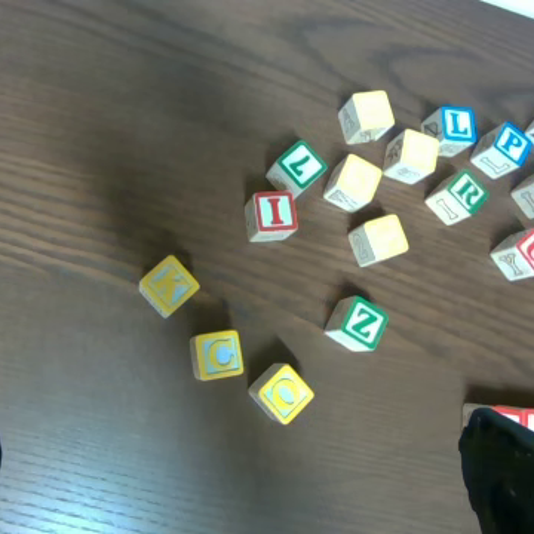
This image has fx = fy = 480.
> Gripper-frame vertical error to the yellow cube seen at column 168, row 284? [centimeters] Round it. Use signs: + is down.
8
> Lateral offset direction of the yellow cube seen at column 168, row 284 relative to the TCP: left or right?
left
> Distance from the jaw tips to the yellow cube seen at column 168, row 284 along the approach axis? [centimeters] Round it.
22
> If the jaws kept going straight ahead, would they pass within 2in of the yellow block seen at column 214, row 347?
no
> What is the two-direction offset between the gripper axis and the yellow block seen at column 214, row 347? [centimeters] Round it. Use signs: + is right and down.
(-1, 12)
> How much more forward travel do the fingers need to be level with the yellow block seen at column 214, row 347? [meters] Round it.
0.20
